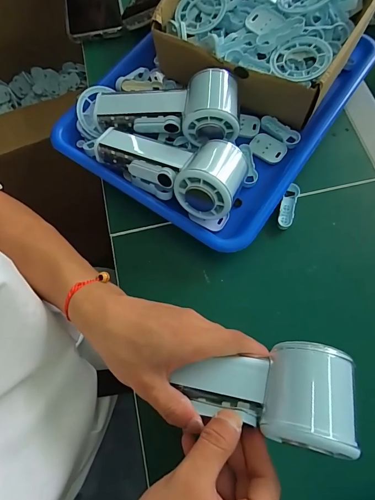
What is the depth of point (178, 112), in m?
0.306
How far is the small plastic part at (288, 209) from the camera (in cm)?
32.9
